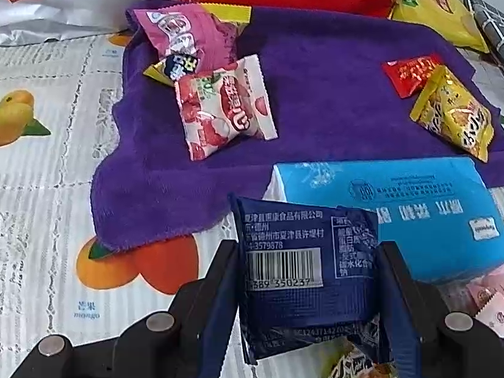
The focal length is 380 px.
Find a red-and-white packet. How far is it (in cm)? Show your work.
Location: (224, 104)
Opposite edges: (213, 70), (233, 138)
Apparent span = sqrt((233 - 213)^2 + (138 - 70)^2) = 71 px
Real span: about 5.4 cm
Distance from the camera = focal length * real span / apparent span = 380 * 5.4 / 71 = 28.9 cm
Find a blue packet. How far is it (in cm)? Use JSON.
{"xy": [306, 261], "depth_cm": 10.3}
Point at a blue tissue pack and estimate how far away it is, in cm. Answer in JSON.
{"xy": [434, 206], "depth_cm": 22.6}
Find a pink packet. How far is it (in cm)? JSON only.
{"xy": [190, 30], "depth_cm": 26.4}
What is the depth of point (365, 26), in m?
0.410
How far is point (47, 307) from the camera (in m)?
0.178
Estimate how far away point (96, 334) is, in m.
0.180
